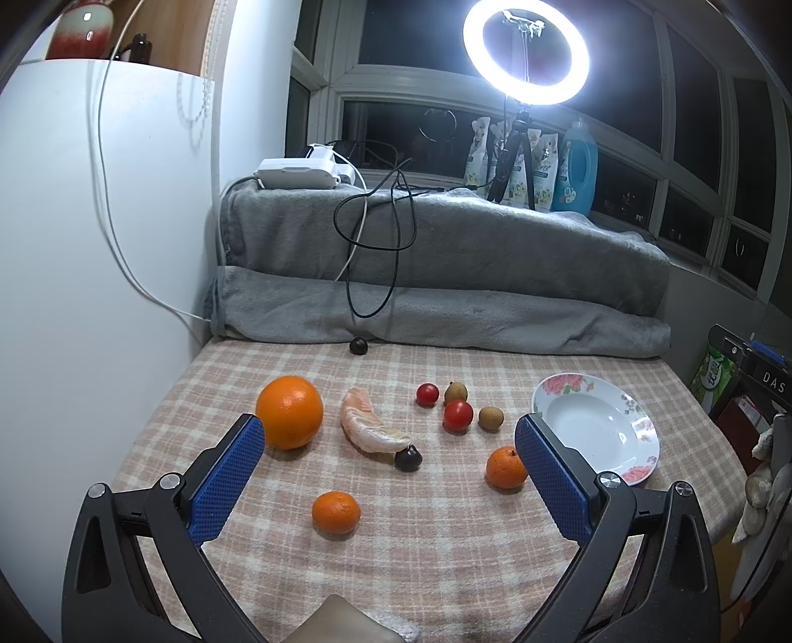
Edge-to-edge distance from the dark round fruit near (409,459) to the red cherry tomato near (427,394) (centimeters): 7.2
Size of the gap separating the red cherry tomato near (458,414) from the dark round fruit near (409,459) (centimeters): 5.0
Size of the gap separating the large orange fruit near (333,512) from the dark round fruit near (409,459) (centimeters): 6.2
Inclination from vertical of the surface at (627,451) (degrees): 59
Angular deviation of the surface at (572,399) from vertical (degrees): 60
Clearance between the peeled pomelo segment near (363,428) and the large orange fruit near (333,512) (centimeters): 5.8
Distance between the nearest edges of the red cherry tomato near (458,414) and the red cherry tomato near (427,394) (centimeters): 2.5
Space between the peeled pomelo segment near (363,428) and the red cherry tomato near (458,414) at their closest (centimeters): 5.3
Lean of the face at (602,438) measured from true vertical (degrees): 88
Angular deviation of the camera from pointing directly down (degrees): 61
